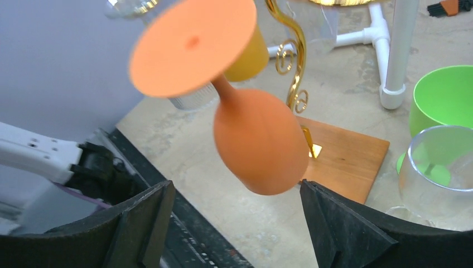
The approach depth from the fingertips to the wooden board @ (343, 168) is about 14.6 cm.
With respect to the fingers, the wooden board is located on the right.
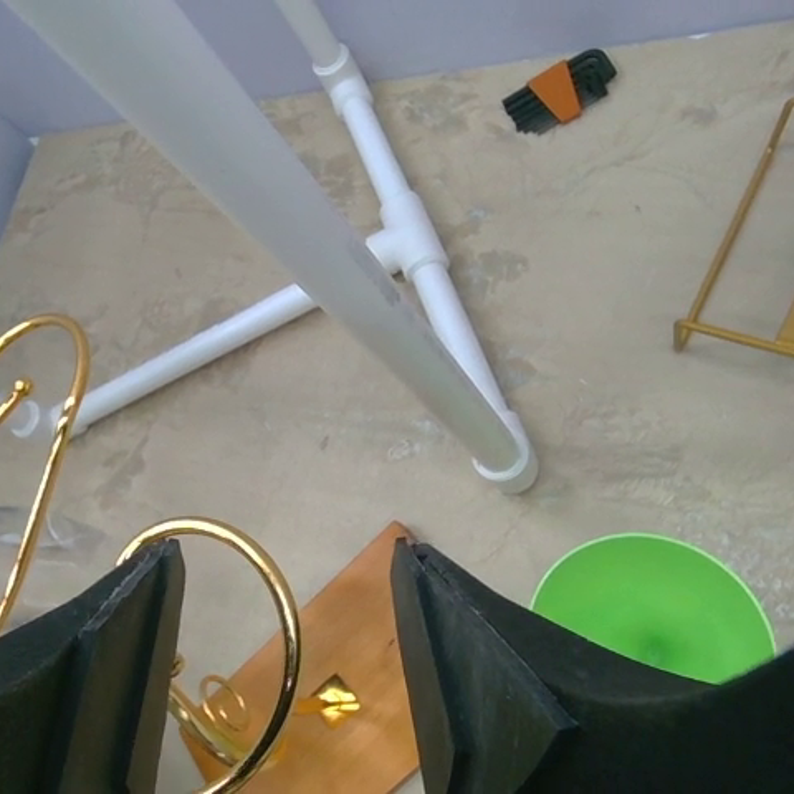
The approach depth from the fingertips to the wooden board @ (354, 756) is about 6.2 cm.
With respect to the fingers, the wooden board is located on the right.
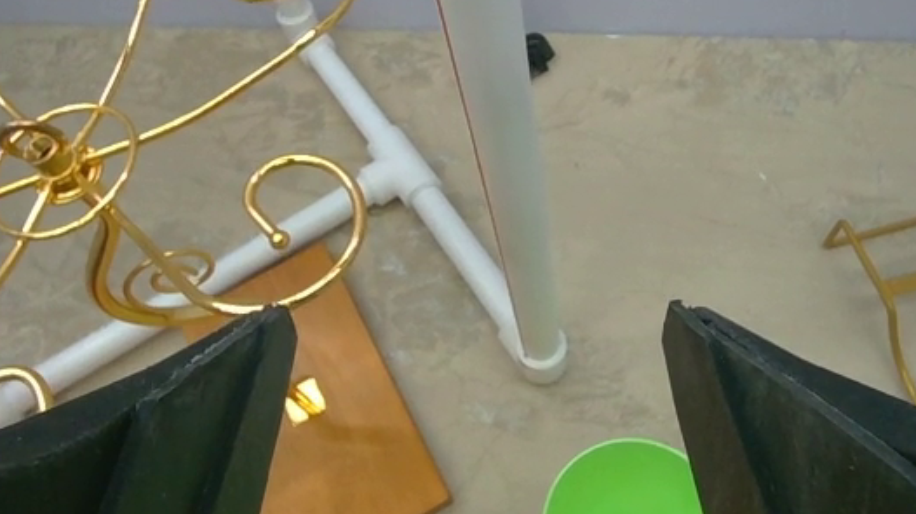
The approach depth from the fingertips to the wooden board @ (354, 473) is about 10.8 cm.
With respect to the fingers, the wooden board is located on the left.
